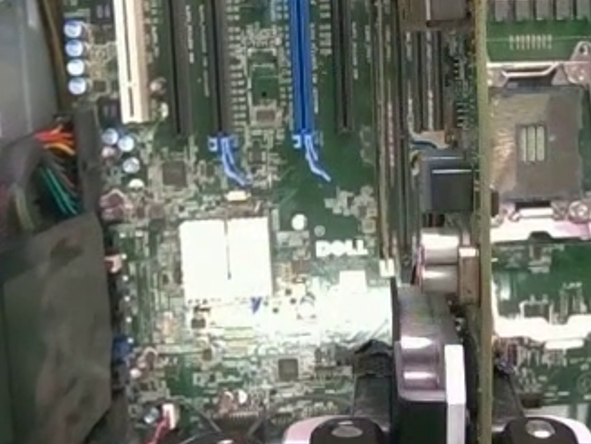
Determine the distance from the processor socket at (x=543, y=141) to the spot at pixel (x=71, y=399). Use inches.
Answer:
Somewhere around 9.8 inches.
The processor socket at (x=543, y=141) — depth? Use inches.
Answer:
Estimated at 13.7 inches.
Is the spot at pixel (x=75, y=125) less than 9.3 inches out from the lens? Answer yes or no.
Answer:
No.
the camera and the spot at pixel (x=544, y=157) less than 30 inches apart? Answer yes or no.
Answer:
Yes.
closest to cam between the spot at pixel (x=71, y=399) and the spot at pixel (x=548, y=407)?
Answer:
The spot at pixel (x=71, y=399) is closer.
What's the depth of the spot at pixel (x=47, y=390) in this frame? Use inches.
Answer:
I'd say 11.8 inches.
